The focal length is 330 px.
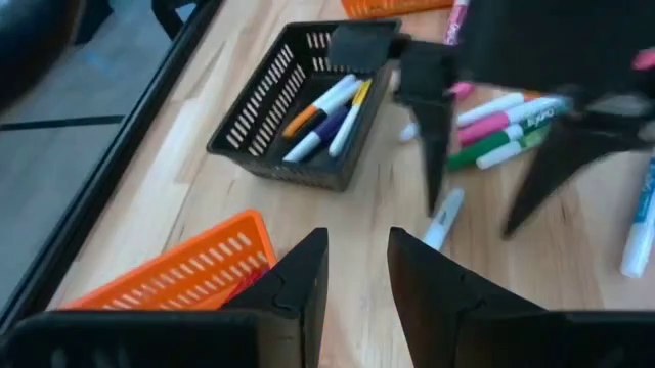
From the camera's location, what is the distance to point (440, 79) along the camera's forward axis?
6.26 inches

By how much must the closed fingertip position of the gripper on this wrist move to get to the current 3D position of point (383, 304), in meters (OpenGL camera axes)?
(0.023, -0.054, -0.098)

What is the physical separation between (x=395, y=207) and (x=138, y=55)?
2.797m

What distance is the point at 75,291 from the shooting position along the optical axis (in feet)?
0.923

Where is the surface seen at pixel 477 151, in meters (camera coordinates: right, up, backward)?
(0.104, 0.025, -0.233)

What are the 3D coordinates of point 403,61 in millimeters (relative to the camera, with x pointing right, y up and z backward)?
(37, 62, -163)

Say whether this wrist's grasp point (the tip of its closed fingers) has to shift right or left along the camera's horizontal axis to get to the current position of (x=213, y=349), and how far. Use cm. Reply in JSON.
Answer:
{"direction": "left", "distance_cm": 2.3}

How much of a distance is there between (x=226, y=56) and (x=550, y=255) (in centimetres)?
39.6

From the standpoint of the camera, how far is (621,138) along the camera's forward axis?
0.441 ft

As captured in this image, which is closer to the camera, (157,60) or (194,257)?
(194,257)

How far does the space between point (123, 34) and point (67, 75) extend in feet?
1.777

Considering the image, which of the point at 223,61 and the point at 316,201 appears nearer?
the point at 316,201

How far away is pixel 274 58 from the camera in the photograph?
0.988 feet

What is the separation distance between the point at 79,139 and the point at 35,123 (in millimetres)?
607

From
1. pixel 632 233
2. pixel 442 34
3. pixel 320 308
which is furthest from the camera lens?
pixel 442 34

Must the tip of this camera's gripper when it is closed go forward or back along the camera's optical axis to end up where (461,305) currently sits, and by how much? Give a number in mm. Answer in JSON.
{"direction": "back", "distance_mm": 49}

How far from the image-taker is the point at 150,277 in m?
0.206

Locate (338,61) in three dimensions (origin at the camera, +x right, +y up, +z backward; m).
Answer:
(0.004, 0.063, -0.167)

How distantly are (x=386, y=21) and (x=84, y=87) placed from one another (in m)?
2.845

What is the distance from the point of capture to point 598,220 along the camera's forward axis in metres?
0.197

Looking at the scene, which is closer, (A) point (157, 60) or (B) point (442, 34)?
(B) point (442, 34)

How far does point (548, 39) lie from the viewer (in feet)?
0.326

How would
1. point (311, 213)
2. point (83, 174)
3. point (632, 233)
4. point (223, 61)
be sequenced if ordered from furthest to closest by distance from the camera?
point (83, 174)
point (223, 61)
point (311, 213)
point (632, 233)

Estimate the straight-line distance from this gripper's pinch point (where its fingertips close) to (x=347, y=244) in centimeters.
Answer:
12.7

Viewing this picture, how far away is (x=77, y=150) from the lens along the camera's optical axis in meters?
1.956

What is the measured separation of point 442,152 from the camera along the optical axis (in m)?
0.179

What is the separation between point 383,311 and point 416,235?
0.179 ft
